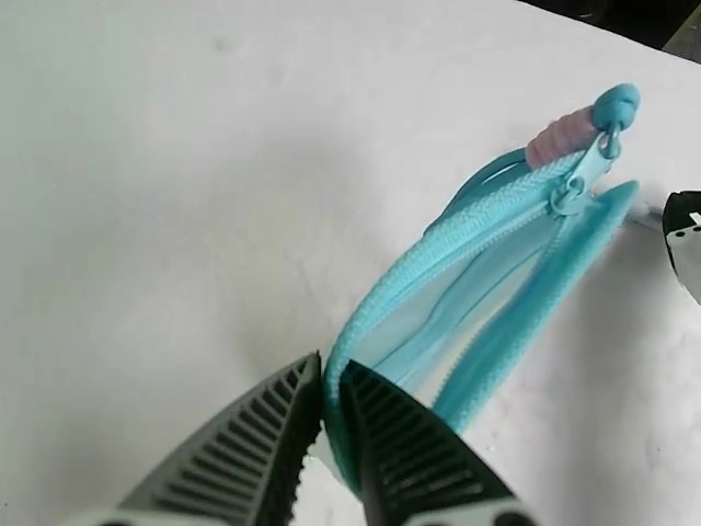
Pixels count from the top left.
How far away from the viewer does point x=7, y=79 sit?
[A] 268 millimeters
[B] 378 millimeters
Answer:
B
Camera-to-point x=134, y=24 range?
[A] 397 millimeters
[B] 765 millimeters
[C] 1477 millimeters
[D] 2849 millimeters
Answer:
A
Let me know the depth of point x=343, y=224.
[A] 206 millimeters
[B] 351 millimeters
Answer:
B
